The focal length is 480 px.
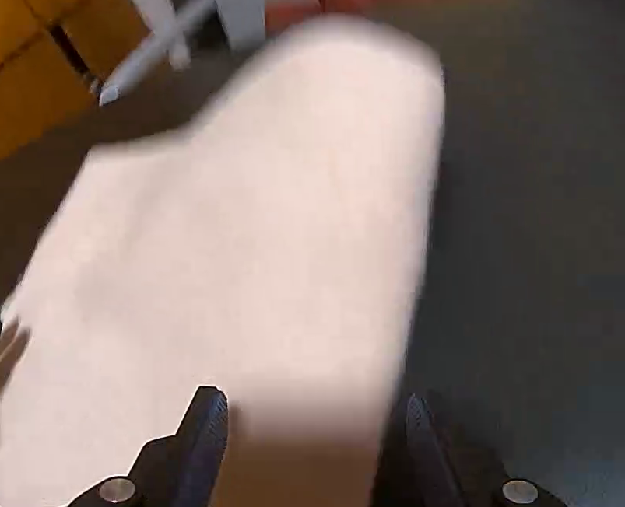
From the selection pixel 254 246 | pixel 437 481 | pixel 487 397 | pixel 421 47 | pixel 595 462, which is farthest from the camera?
pixel 421 47

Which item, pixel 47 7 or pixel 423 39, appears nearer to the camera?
pixel 423 39

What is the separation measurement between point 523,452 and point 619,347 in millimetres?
57

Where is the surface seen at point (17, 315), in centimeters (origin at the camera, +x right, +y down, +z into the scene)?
(-19.8, 4.0, 27.6)

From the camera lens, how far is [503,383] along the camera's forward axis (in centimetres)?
17.1

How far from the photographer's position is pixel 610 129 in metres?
0.231

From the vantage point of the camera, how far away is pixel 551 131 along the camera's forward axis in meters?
0.251

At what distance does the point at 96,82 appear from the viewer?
4.291 feet

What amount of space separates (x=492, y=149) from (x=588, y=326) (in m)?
0.128

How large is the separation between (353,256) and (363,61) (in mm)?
106

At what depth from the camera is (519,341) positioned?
0.591 ft

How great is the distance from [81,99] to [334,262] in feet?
4.457

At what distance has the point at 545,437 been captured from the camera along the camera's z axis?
15.0cm

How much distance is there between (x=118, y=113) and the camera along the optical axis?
2.102ft

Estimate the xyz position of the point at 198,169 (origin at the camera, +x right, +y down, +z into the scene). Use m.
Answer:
(-0.063, -0.046, 0.255)

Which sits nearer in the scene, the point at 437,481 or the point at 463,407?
the point at 437,481

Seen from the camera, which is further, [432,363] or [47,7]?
[47,7]

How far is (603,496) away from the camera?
125mm

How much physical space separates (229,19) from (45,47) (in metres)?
0.560

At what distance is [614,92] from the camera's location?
0.818 feet

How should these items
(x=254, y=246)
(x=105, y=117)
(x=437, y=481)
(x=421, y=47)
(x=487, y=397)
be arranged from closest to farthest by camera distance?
(x=437, y=481)
(x=487, y=397)
(x=254, y=246)
(x=421, y=47)
(x=105, y=117)

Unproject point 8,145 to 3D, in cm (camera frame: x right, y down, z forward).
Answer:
(-79.1, -28.9, 104.6)

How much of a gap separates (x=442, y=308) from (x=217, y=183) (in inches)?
4.94
